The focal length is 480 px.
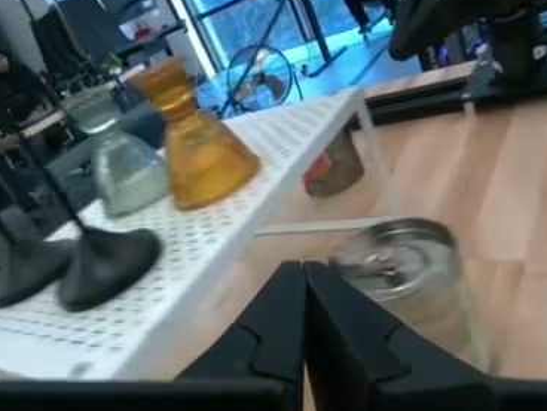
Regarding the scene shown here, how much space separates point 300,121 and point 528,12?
33.5cm

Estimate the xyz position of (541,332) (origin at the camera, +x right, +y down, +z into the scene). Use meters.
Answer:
(0.173, 0.082, 0.314)

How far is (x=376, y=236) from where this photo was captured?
1.007ft

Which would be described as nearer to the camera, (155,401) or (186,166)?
(155,401)

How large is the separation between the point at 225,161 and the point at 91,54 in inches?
152.67

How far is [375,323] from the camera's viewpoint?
0.07 meters

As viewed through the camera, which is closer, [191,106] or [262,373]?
[262,373]

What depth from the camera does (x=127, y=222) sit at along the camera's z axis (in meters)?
0.38

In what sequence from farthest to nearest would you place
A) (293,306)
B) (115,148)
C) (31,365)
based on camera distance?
(115,148) > (31,365) > (293,306)

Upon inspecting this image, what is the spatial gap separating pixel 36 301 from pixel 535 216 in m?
0.40

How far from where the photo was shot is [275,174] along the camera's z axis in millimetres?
333

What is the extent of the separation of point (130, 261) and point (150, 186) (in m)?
0.12

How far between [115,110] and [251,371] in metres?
0.38

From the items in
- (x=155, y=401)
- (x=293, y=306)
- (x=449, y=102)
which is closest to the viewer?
(x=155, y=401)

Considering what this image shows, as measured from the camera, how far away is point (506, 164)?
0.51 metres

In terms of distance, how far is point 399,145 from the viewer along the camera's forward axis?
663mm

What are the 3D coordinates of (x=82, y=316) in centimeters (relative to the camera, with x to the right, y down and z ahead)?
(-10.7, 6.2, 26.6)

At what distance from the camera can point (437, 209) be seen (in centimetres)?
48.8

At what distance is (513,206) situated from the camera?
17.45 inches

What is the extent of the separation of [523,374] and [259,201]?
0.628 feet

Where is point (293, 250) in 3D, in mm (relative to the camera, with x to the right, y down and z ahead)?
(21, 50, 530)

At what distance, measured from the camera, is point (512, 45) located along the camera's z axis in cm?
57.6

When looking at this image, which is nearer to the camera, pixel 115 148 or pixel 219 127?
pixel 219 127
